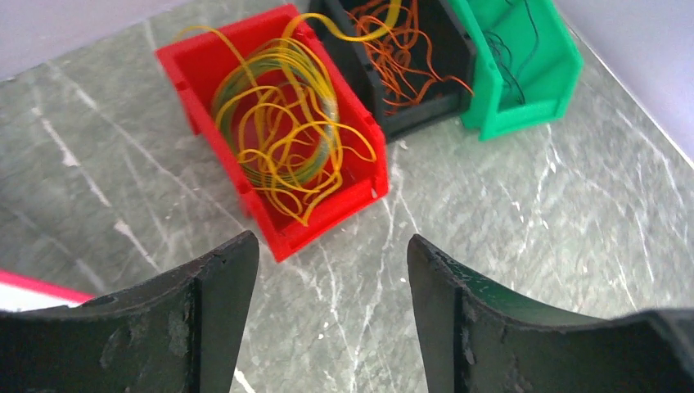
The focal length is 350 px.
Q: Forward distance along the gripper's axis, fingertips to the green bin at (514, 114)? (in meters) Reply in plain English.
A: Projected onto the approach axis, the distance from the fingertips to the green bin at (514, 114) comes to 0.225 m.
Q: Question for the scene: gripper goes 0.1 m ahead in its facing direction — is the black bin at (444, 104) still beyond it?
A: yes
Q: Would a move to the left bring the gripper in line with the red-rimmed white board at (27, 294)?
A: yes
Q: Determine the left-right offset of the green bin at (514, 114) from the fingertips. (in meters) Reply in plain English.
A: The TCP must translate sideways to align with the green bin at (514, 114), by 0.182 m to the right.
Q: camera to the red-rimmed white board distance pls
(in meters) Reply in plain English.
A: From the lens, the red-rimmed white board is about 0.199 m away.
